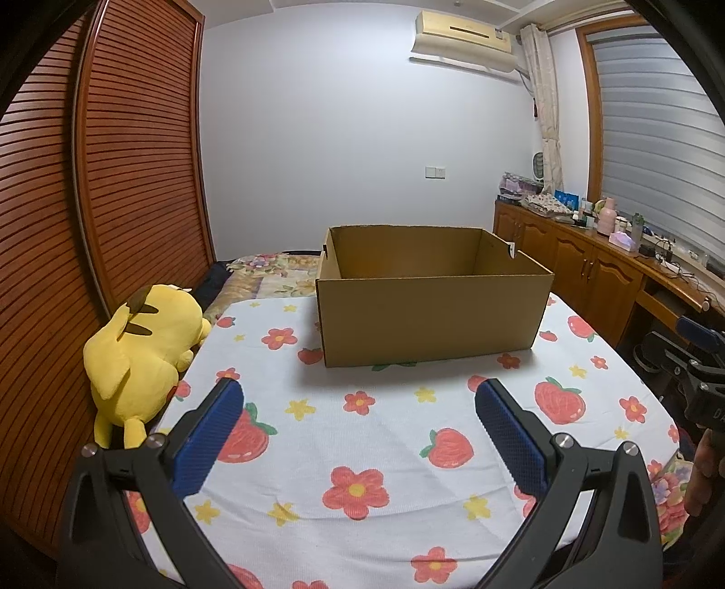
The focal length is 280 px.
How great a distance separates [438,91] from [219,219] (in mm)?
2034

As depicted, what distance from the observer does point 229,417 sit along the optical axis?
0.092 metres

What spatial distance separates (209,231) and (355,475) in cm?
128.2

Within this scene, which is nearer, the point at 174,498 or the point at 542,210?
the point at 174,498

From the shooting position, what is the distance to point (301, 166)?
1887 mm

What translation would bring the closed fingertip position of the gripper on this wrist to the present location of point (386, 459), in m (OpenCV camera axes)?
(0.024, 0.112, 0.096)

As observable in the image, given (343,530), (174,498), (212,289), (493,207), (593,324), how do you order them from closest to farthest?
1. (174,498)
2. (343,530)
3. (212,289)
4. (593,324)
5. (493,207)

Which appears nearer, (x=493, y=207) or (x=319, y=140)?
(x=319, y=140)

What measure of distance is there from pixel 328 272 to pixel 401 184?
190.7cm

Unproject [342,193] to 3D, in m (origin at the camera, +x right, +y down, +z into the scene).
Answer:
(-0.134, -0.828, 2.026)

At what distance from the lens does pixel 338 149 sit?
185.4cm

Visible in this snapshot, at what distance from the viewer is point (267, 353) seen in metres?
0.368

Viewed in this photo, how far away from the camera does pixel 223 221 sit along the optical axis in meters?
2.013

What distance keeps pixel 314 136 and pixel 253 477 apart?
83.00 inches

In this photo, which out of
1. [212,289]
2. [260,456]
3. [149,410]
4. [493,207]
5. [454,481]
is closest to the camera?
[454,481]

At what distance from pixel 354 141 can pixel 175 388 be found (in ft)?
6.399

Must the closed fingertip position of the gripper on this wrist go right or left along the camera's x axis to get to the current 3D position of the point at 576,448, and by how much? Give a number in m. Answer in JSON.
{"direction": "right", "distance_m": 0.064}

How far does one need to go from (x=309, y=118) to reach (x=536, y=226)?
5.956 feet

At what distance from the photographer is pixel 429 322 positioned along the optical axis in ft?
1.039

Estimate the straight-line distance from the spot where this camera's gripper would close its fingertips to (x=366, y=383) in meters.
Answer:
0.199

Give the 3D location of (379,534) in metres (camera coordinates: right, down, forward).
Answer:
(0.015, 0.182, 0.160)

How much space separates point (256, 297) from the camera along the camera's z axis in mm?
1015

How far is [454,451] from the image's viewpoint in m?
0.229

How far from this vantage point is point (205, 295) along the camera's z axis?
0.932 meters

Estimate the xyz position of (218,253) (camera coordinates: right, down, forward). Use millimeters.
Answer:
(-1207, -409, 2133)

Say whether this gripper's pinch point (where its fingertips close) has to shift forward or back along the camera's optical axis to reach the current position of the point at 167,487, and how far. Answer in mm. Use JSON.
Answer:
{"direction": "back", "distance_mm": 87}

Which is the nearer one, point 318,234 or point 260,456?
point 260,456
